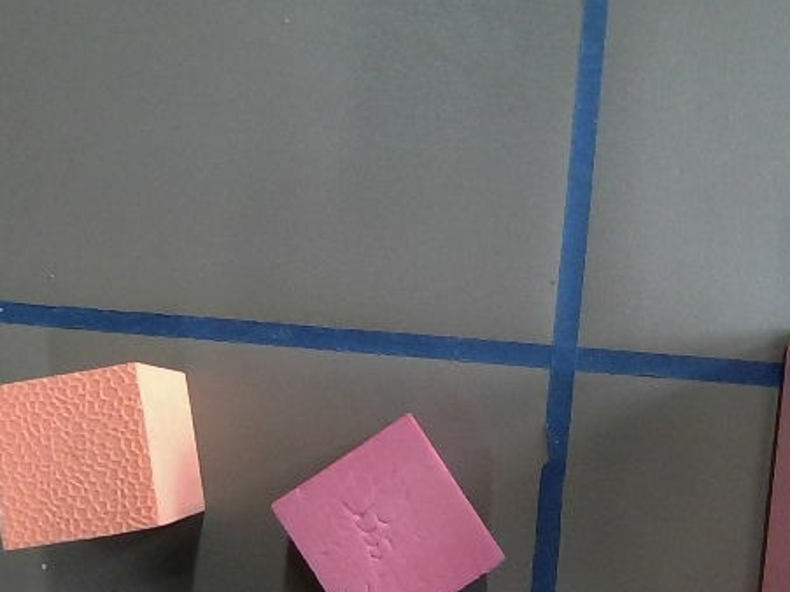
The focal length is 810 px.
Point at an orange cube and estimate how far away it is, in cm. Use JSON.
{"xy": [93, 447], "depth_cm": 29.1}
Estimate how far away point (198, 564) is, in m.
0.347
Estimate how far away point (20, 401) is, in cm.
29.4
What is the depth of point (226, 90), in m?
0.351
